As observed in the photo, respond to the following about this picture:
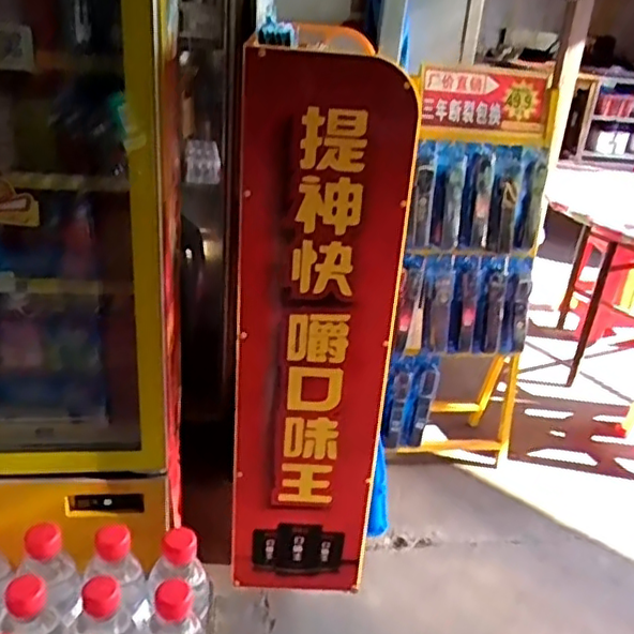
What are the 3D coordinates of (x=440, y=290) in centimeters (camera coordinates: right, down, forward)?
(43.5, -9.2, 238.6)

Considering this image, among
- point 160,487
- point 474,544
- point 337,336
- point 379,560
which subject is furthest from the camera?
point 474,544

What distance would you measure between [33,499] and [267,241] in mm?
838

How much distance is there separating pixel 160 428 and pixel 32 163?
2.070 ft

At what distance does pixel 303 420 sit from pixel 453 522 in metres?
1.01

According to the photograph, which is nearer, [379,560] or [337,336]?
[337,336]

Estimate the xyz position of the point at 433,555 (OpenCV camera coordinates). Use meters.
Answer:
(0.349, 0.715, 2.037)

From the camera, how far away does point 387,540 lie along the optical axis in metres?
2.06

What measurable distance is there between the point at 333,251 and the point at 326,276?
0.170ft

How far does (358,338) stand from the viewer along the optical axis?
1361mm

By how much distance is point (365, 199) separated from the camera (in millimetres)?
1277

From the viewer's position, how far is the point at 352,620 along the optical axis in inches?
66.76

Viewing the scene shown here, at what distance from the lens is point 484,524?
222.1 centimetres

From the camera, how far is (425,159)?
2.50 meters

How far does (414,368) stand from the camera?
2.36 m

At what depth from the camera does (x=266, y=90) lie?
1.18 metres

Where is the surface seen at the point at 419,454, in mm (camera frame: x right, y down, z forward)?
(377, 508, 2505)

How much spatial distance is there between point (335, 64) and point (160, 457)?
0.93 metres

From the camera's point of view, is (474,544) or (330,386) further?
(474,544)

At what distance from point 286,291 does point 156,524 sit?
0.67m

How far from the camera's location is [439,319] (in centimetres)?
239.7

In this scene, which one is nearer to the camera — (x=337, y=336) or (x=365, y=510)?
(x=337, y=336)

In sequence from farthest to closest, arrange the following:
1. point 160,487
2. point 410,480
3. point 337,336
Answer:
1. point 410,480
2. point 160,487
3. point 337,336
